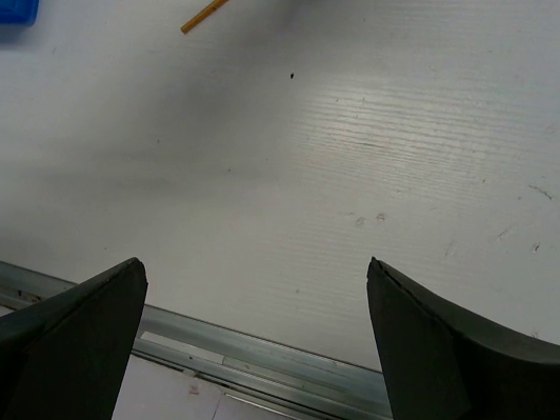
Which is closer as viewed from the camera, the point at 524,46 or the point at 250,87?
the point at 524,46

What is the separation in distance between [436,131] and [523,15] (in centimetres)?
9.2

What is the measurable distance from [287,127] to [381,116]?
0.225 feet

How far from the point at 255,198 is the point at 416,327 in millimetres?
227

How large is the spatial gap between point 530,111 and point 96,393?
29.1 centimetres

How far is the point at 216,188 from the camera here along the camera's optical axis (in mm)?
325

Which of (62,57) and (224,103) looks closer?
(224,103)

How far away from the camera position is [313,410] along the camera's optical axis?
0.970 feet

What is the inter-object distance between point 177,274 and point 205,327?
0.159 ft

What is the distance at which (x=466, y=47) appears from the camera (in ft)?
0.933

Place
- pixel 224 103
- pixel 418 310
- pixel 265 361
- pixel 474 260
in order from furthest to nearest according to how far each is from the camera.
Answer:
pixel 224 103 > pixel 265 361 > pixel 474 260 > pixel 418 310

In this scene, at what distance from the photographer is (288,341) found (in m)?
0.302

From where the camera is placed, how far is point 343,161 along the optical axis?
301 mm

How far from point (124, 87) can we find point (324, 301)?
0.245 m

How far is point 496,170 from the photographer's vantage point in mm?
274

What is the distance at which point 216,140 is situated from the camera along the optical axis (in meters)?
0.328

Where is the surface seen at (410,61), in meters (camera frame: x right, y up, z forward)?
(0.091, 0.104, 0.294)

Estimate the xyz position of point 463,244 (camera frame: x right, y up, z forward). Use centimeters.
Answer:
(12.3, -2.3, 27.6)

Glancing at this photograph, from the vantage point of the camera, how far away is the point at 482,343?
7.5 cm

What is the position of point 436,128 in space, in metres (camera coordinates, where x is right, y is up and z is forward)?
(0.107, 0.055, 0.286)

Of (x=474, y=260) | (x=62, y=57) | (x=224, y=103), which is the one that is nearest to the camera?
(x=474, y=260)

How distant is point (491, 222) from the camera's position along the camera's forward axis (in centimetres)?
27.2

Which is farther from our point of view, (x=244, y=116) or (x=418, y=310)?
(x=244, y=116)
